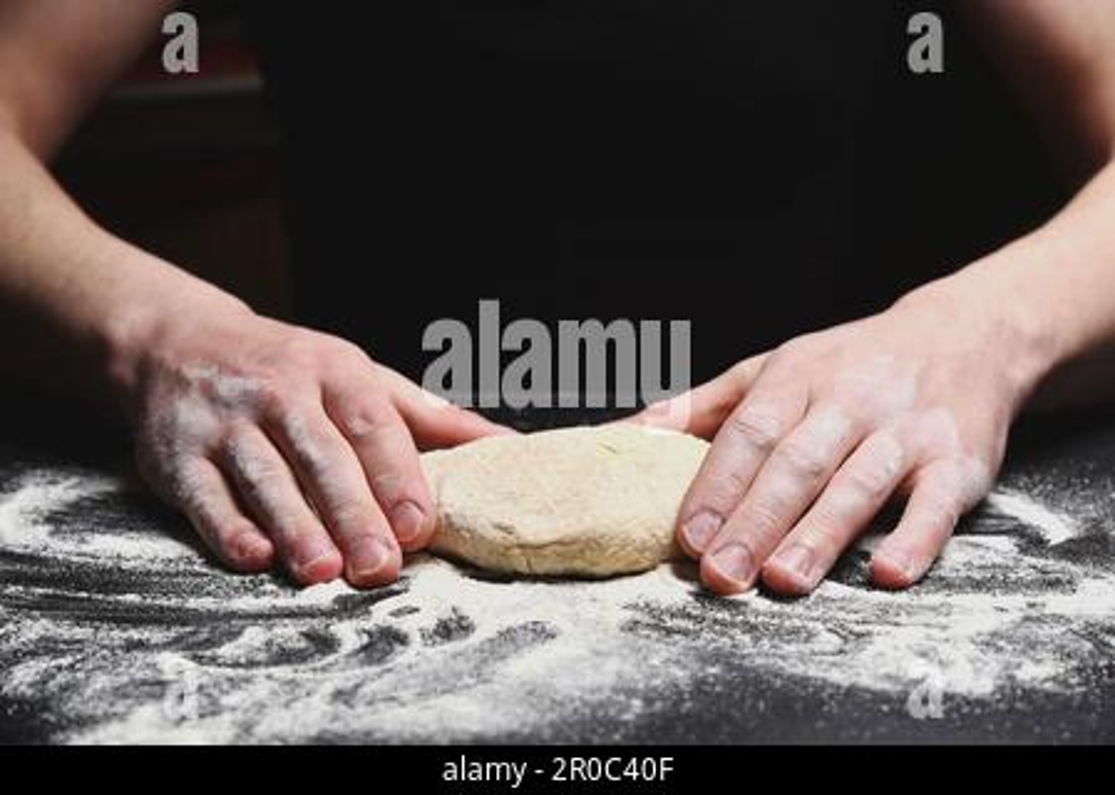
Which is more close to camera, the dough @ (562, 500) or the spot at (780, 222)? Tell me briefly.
Pretty sure it's the dough @ (562, 500).
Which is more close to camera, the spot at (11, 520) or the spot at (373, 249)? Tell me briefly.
Pretty sure it's the spot at (11, 520).
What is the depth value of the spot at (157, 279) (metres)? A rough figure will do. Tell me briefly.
1.11 metres from the camera.
